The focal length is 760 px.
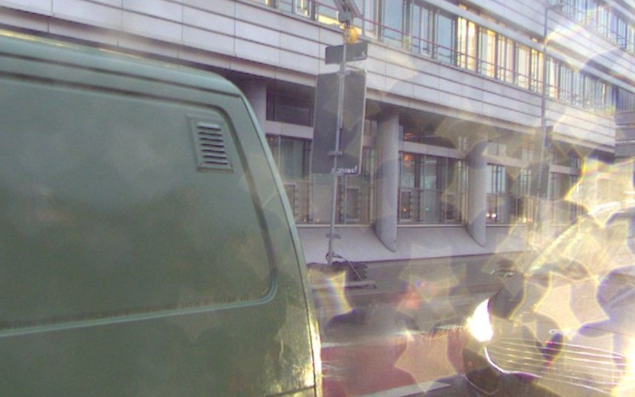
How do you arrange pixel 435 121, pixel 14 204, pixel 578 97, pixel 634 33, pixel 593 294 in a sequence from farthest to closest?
1. pixel 634 33
2. pixel 578 97
3. pixel 435 121
4. pixel 593 294
5. pixel 14 204

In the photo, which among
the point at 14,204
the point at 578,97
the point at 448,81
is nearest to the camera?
the point at 14,204

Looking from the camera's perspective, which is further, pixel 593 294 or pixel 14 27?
pixel 593 294

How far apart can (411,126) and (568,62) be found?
10249 millimetres

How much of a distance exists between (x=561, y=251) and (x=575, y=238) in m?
0.35

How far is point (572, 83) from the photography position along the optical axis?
1291 inches

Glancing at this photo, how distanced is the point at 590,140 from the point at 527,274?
29.5 m

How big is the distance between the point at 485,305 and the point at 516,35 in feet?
76.2

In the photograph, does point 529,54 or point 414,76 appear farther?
point 529,54

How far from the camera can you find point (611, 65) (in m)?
36.8

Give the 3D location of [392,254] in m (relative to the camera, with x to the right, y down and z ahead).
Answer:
(1.98, 1.50, 21.68)

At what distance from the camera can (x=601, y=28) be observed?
34.6m

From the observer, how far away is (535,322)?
18.2 ft

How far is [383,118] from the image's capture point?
2214 centimetres

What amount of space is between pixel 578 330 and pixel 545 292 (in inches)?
21.6

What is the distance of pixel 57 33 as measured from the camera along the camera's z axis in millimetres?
1724

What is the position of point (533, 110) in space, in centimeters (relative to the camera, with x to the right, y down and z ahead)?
(738, -298, 2881)

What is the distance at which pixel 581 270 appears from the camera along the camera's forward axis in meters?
6.71

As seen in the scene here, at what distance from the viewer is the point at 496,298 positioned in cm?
617

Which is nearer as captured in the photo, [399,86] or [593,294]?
[593,294]

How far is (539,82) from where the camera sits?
29550mm

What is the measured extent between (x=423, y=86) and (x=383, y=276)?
21.4 feet

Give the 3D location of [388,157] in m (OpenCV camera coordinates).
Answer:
(1.89, -1.10, 22.09)
